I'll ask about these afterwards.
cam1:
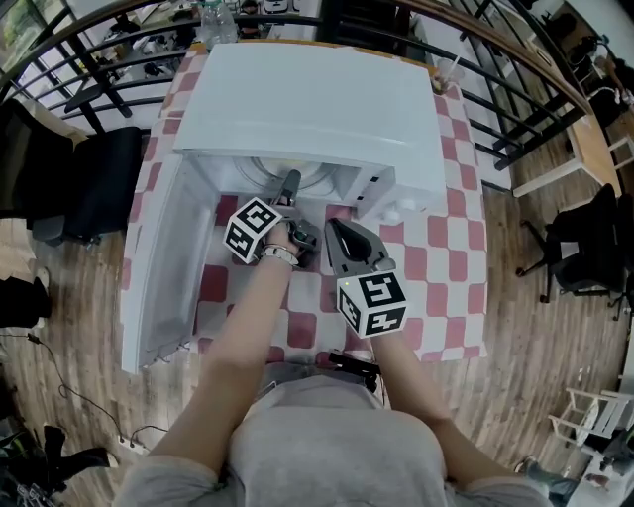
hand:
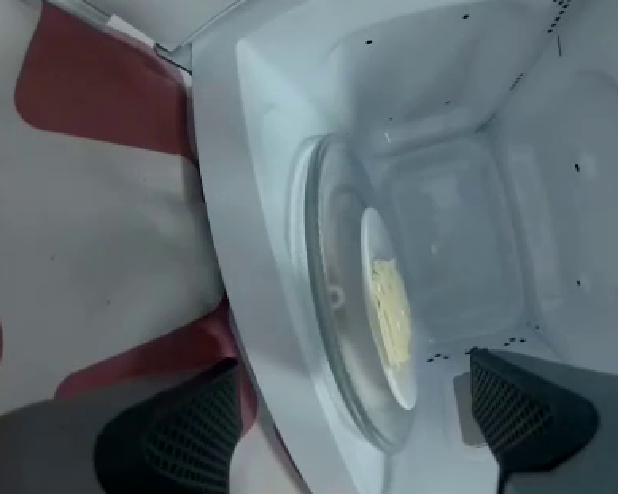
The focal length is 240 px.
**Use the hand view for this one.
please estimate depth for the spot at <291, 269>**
91 millimetres

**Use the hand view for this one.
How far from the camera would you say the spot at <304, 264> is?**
96 millimetres

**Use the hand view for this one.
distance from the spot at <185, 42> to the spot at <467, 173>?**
312 millimetres

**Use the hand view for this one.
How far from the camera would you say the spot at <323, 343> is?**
92 millimetres

